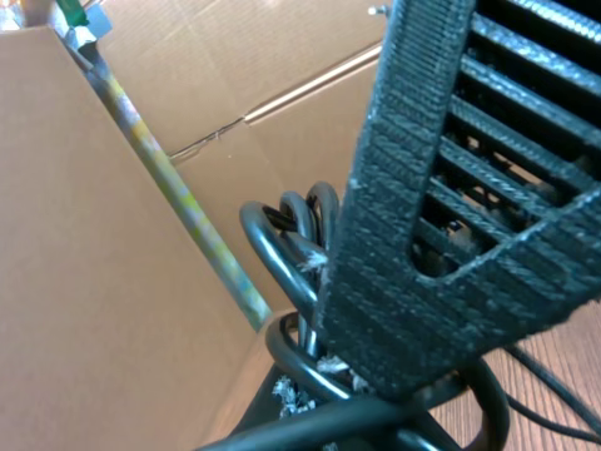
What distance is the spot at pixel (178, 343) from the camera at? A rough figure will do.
30 inches.
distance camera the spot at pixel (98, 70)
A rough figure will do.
32 inches.
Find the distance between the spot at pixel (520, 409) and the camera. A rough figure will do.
19 inches.
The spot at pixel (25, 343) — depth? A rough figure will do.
22 inches.
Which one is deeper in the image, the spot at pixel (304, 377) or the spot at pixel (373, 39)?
The spot at pixel (373, 39).
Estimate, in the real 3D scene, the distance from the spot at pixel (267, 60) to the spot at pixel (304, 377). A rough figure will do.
28 inches.
